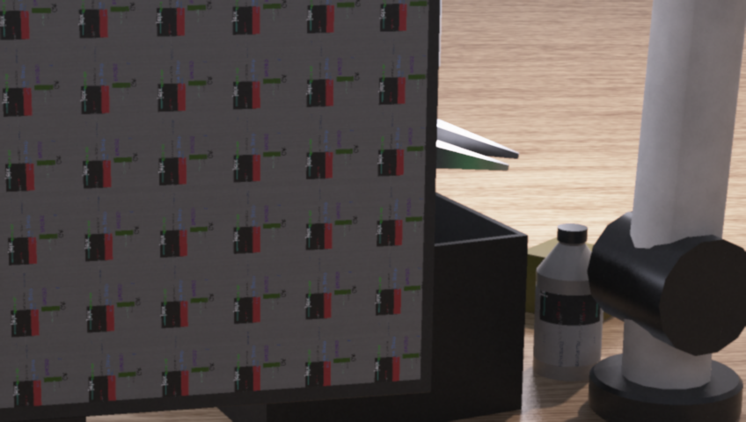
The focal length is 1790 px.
Query: Measured side to side, is the bottle seen at (566, 310) larger than 0.11 m? Return a boolean.
Result: False
Query: What is the real-world size of the bottle seen at (566, 310) at its longest?
Result: 0.15 m.
